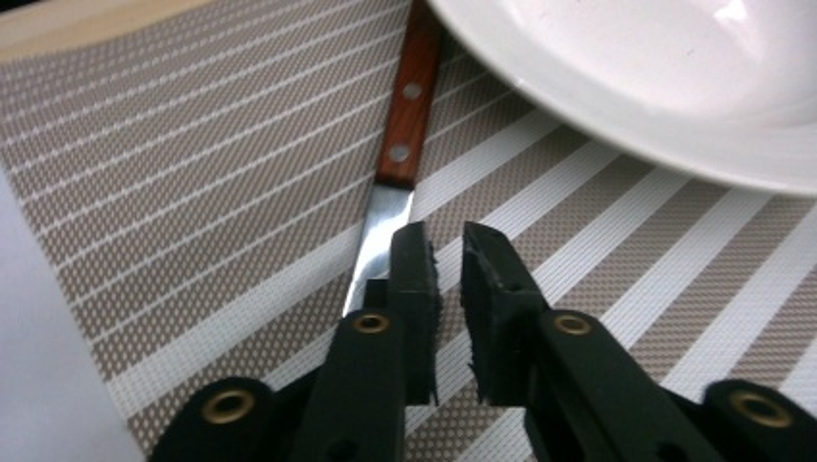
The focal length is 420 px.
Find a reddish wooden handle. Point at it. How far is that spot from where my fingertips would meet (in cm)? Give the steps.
Where the fingertips would meet: pixel (446, 255), depth ≈ 11.2 cm
Reddish wooden handle: pixel (403, 137), depth ≈ 13.6 cm
Ahead = object depth − fingertip depth = 13.6 − 11.2 = 2.4 cm
Right of the fingertips ≈ -1.2 cm
Down from the fingertips ≈ -3.7 cm
Distance = √(ahead² + right² + down²) = √(2.4² + (-1.2)² + (-3.7)²) = 4.6 cm
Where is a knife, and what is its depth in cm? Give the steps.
Location: (390, 197)
Edge pixels: (379, 156), (418, 165)
Size in pixels = √((418 − 379)² + (165 − 156)²) = 40 px
True size ≈ 1.3 cm
Depth = focal length × true size ÷ size in pixels = 420 × 1.3 ÷ 40 = 13.7 cm
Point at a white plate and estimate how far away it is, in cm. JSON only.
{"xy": [679, 76], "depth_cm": 16.3}
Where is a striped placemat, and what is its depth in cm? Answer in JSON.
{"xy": [193, 129], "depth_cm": 14.1}
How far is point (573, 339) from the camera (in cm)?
6.6
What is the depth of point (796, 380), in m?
0.119
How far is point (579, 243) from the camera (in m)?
0.133
